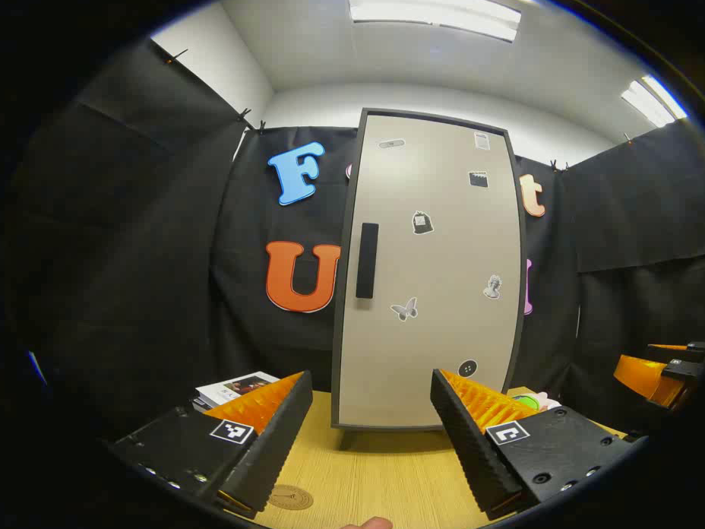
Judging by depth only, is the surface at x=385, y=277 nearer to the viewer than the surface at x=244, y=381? Yes
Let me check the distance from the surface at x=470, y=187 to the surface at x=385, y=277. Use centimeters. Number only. 27.9
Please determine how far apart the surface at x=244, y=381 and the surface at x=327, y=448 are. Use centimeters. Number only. 31.5
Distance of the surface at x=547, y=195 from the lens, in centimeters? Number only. 89.6
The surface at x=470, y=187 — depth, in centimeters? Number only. 44.0
